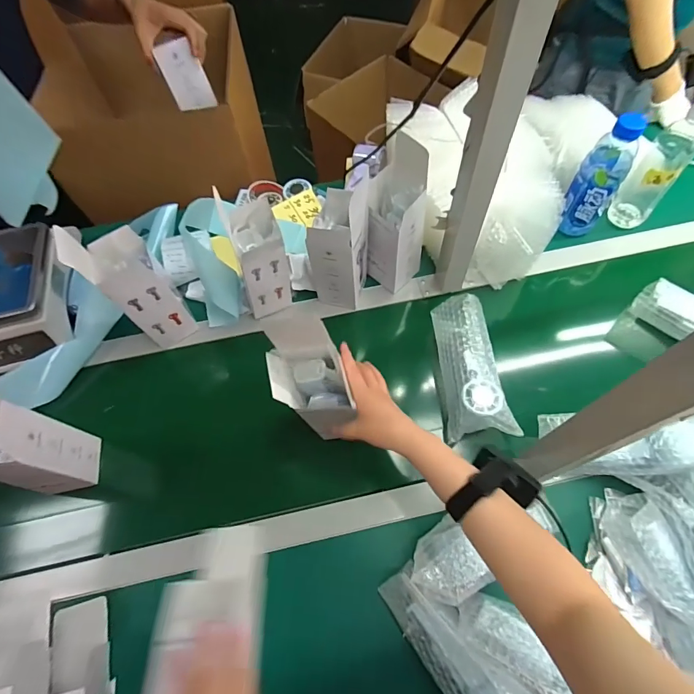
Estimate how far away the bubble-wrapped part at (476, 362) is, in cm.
60.3
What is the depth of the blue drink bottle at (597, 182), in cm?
69.1
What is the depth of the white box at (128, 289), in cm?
60.8
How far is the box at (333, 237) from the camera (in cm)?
63.4
